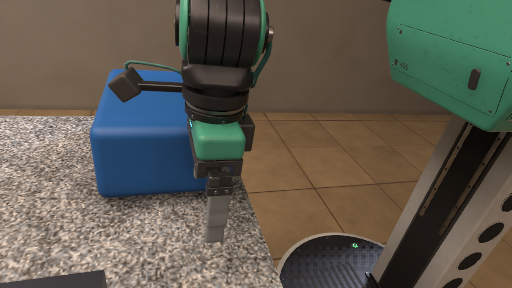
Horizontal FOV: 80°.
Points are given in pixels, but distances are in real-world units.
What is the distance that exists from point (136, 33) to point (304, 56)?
4.235 ft

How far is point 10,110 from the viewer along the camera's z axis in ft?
6.866

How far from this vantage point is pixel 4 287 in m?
0.132

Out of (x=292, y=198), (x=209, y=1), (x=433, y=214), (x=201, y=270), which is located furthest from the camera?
(x=292, y=198)

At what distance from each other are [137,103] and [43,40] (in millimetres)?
1992

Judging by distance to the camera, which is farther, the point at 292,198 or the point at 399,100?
the point at 399,100

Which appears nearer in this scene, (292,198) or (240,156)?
(240,156)

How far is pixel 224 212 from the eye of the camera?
1.045 ft

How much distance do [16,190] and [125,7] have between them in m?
1.883

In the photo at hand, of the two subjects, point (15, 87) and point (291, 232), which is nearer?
point (291, 232)

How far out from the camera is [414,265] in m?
0.813

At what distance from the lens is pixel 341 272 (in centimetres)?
99.1

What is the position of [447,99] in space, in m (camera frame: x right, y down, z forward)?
(0.318, -0.074, 0.503)

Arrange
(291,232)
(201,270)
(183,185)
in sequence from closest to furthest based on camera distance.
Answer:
(201,270)
(183,185)
(291,232)

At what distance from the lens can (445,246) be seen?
0.724 m

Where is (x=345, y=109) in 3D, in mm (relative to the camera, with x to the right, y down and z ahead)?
(857, -330, 2904)

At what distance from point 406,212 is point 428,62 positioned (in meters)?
0.472

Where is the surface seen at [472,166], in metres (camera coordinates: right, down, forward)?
(0.468, 0.049, 0.656)

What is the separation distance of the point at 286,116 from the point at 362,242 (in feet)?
5.474

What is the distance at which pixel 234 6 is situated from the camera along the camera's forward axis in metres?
0.256

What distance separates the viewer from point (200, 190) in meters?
0.483

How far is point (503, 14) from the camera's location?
0.399 meters

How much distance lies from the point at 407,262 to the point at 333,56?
2.055 meters
